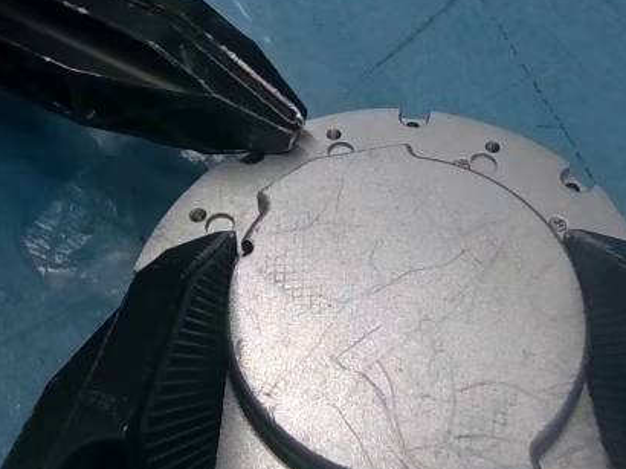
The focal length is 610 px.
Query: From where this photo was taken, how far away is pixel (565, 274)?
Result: 0.096 m.
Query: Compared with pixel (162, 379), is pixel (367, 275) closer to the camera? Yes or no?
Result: No.
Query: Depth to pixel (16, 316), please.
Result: 0.141 m.
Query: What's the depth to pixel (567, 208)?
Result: 0.108 m.
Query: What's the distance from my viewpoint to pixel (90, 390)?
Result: 0.066 m.
